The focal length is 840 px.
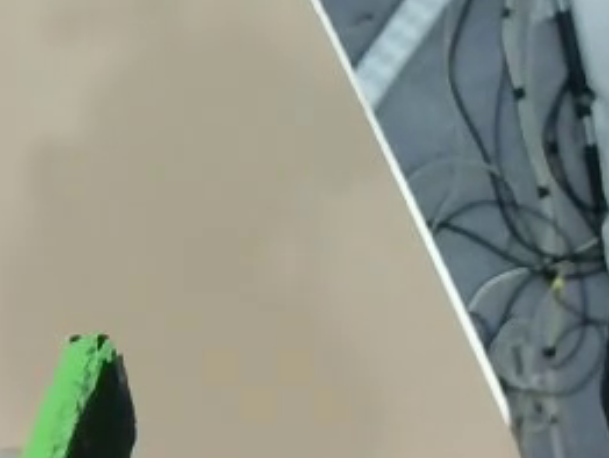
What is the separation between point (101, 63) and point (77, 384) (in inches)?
8.88

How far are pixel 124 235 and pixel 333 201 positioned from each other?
0.089 metres

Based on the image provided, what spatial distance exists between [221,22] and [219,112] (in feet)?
0.121

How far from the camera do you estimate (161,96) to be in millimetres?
331

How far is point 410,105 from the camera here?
1217 mm

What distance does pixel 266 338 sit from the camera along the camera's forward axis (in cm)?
35.8

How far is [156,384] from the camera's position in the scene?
0.348 metres

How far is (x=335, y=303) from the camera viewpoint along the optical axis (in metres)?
0.364

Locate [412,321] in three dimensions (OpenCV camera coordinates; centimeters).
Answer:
(4.8, 4.2, 37.5)

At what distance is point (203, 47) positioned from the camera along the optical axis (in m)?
0.332

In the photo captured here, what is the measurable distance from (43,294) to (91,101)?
0.081 m

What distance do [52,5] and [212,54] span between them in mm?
68

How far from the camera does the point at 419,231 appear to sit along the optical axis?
363 mm

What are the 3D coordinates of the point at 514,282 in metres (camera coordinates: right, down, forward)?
(0.325, 0.086, 1.281)

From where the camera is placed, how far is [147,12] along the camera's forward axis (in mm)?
324

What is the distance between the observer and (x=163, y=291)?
0.343m

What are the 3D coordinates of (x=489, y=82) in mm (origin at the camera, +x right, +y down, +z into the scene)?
(280, -218, 1241)

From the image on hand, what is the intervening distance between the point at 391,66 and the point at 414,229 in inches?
34.15
